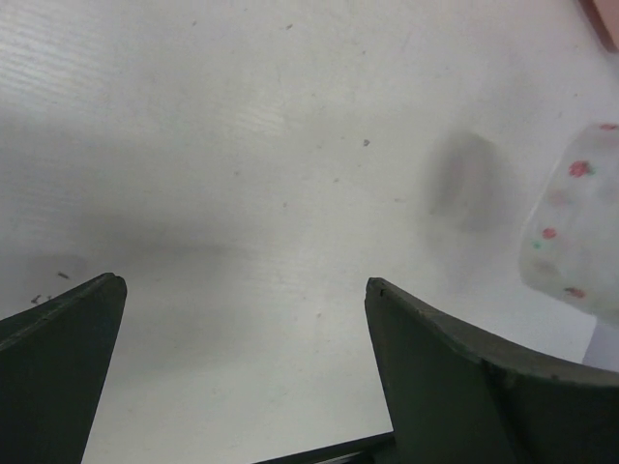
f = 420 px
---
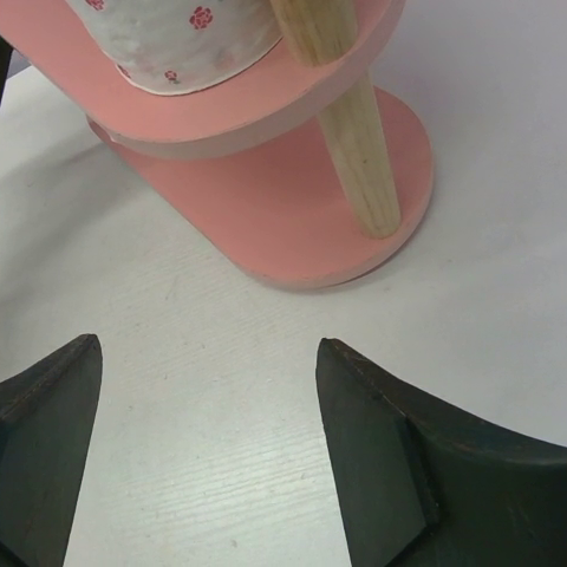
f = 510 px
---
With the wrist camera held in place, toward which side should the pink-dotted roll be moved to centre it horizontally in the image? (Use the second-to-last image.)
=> left
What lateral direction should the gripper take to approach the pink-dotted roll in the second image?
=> left
